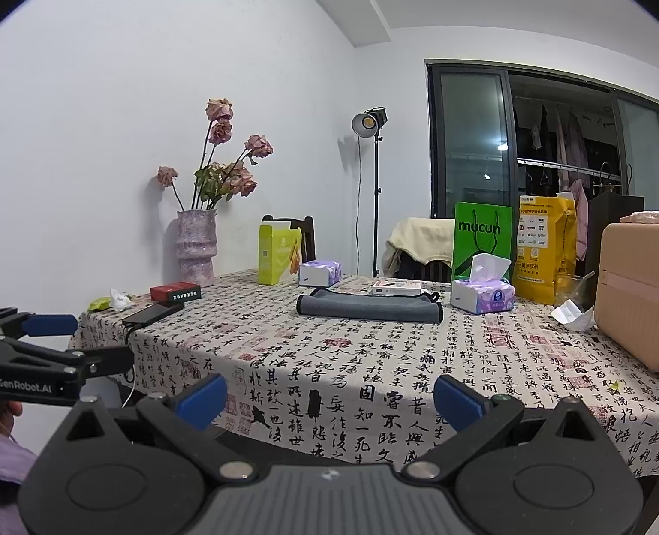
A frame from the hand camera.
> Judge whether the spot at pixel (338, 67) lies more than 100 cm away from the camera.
yes
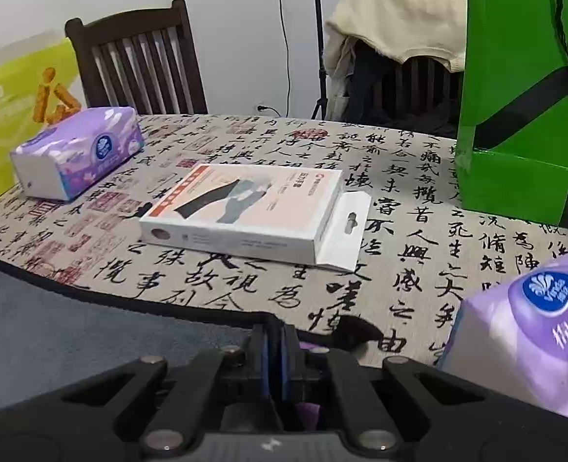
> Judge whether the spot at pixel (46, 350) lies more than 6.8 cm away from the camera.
yes
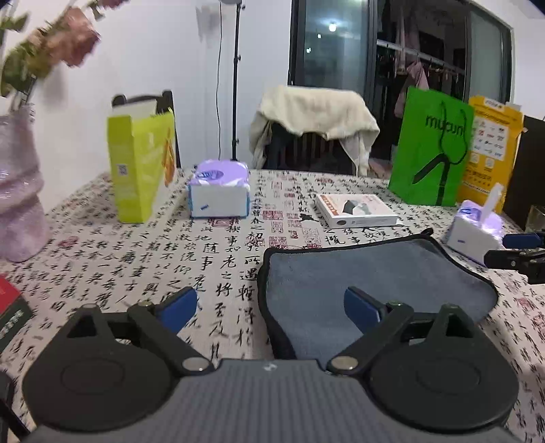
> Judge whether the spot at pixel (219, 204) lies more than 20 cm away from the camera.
yes
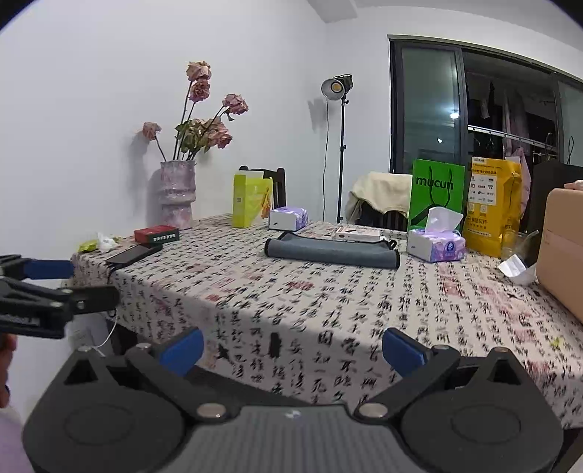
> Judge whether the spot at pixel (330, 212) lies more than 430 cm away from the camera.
no
